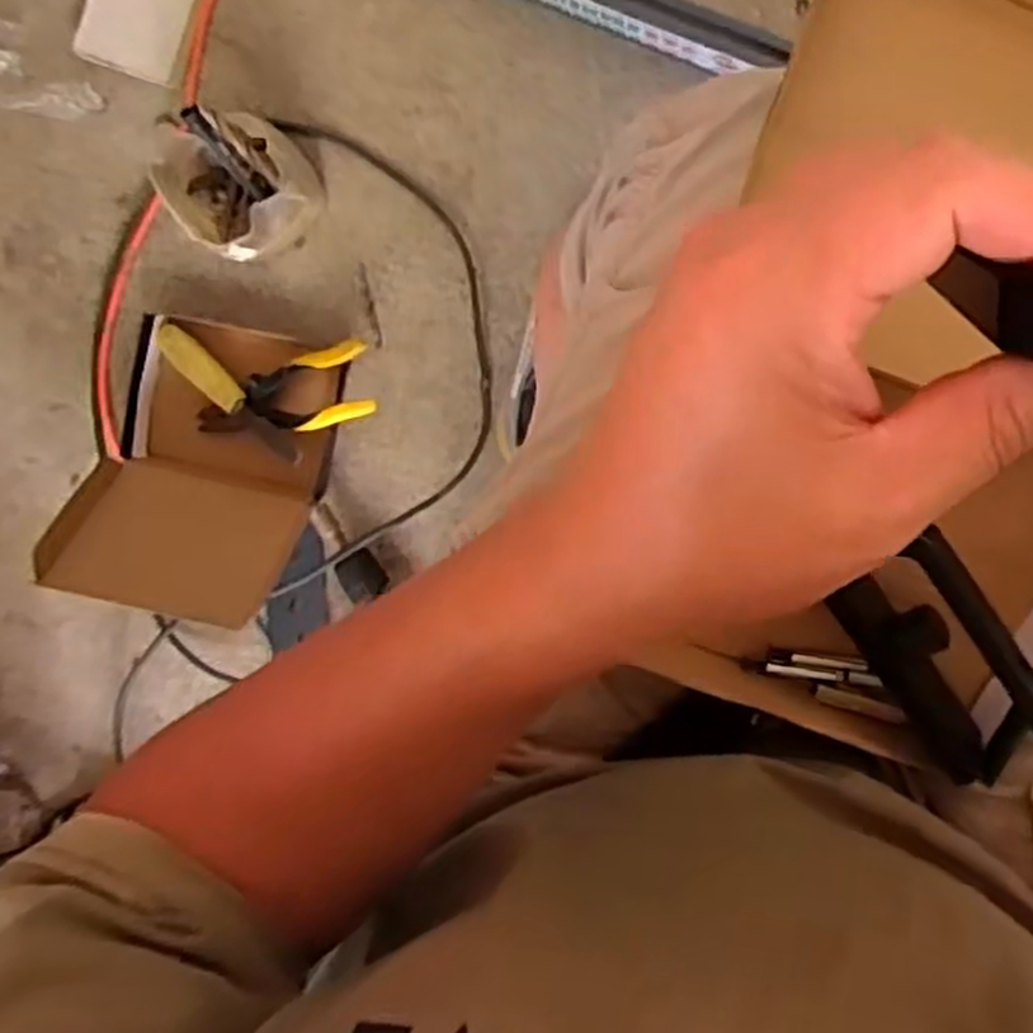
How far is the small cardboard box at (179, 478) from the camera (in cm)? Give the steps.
Edges: (267, 331), (134, 607)
True size ≈ 29.0 cm
Size in pixels = √((267 − 134)² + (607 − 331)²) = 306 px
Focal length ≈ 950 px
Distance from the camera = focal length × true size / size in pixels = 950 × 29.0 / 306 = 90.0 cm
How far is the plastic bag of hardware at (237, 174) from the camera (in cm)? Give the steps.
Edges: (150, 183), (323, 184)
True size ≈ 16.4 cm
Size in pixels = √((323 − 150)² + (184 − 183)²) = 173 px
Distance from the camera = focal length × true size / size in pixels = 950 × 16.4 / 173 = 90.1 cm
